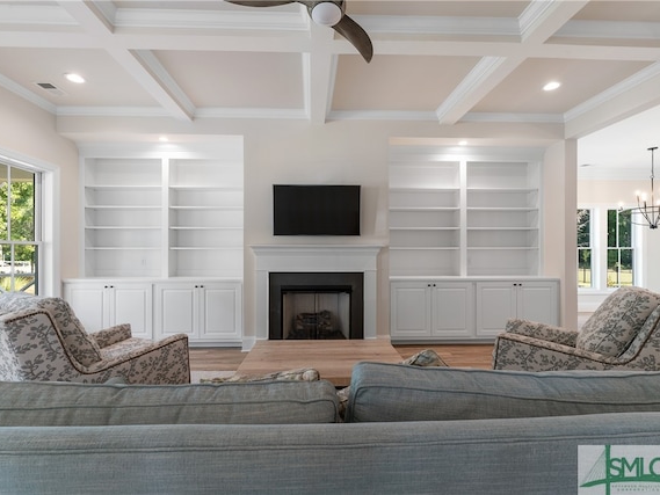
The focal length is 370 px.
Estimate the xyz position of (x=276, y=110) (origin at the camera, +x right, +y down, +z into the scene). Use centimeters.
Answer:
(-60, -153, 410)

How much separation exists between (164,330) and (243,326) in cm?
92

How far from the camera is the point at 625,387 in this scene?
867 millimetres

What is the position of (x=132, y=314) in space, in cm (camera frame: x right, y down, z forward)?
(-228, 78, 420)

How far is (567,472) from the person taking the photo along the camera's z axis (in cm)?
69

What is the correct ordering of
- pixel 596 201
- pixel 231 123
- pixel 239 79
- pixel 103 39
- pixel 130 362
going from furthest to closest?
pixel 596 201
pixel 231 123
pixel 239 79
pixel 103 39
pixel 130 362

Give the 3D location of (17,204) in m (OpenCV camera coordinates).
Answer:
(-3.16, -0.43, 3.67)

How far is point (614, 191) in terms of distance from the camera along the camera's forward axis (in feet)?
21.8

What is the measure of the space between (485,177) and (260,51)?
3.56 m

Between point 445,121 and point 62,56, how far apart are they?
12.1 feet

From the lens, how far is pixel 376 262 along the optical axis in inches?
166

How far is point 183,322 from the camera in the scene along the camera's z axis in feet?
13.9

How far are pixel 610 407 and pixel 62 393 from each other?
1.24 m

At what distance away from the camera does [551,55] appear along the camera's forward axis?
107 inches

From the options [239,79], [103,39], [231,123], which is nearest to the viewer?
[103,39]

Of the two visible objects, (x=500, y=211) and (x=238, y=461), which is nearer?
(x=238, y=461)

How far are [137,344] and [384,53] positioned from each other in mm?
2771

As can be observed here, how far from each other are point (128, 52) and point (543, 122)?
14.2ft

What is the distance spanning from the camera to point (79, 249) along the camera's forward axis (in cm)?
446

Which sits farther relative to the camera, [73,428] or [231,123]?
[231,123]

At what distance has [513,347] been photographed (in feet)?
7.43

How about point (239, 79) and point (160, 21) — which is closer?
point (160, 21)

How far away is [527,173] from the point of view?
5.05 metres
